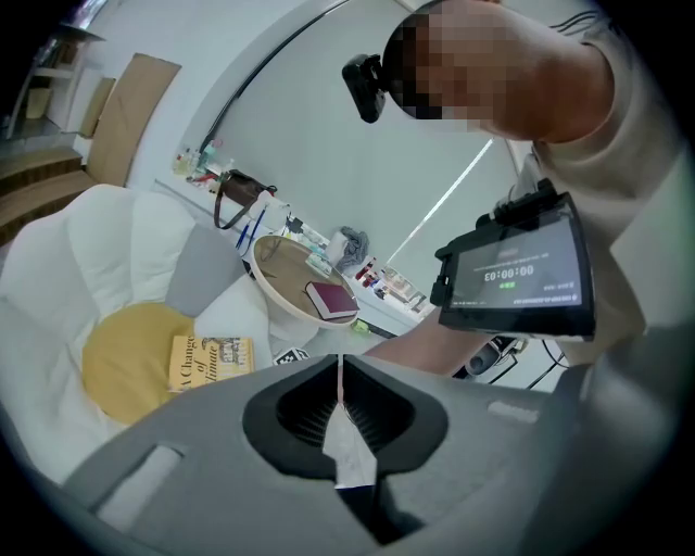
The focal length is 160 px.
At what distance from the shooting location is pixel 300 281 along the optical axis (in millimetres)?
669

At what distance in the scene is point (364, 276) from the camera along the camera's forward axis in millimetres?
1388

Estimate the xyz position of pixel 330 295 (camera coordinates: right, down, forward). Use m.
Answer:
(-0.067, 0.081, 0.658)

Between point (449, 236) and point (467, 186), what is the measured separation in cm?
51.8

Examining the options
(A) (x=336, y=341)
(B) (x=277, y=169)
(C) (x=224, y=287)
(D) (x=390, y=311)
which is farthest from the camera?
(D) (x=390, y=311)

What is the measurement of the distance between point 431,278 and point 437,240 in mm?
455

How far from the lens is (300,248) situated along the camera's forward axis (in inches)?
36.24

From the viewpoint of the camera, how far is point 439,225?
1385 mm

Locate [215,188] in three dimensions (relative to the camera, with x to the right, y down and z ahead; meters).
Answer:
(-0.831, -0.555, 0.797)

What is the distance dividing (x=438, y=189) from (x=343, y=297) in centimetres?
124.8

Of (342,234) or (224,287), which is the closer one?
(224,287)

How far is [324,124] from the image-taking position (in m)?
0.852

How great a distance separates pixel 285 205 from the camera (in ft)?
3.010

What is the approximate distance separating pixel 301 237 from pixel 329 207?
302 mm

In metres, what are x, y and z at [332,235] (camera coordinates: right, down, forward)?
(-0.112, -0.322, 1.261)

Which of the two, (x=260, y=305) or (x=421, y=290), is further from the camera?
(x=421, y=290)

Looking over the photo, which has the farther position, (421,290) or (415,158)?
(421,290)

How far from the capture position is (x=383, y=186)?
1135 millimetres

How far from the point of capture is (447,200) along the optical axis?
1.268m

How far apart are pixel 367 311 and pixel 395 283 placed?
41.8cm

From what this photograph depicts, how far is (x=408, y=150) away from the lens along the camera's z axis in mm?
1014

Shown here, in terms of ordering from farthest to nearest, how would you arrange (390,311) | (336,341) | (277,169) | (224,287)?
(390,311), (336,341), (277,169), (224,287)

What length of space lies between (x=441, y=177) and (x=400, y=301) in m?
1.282
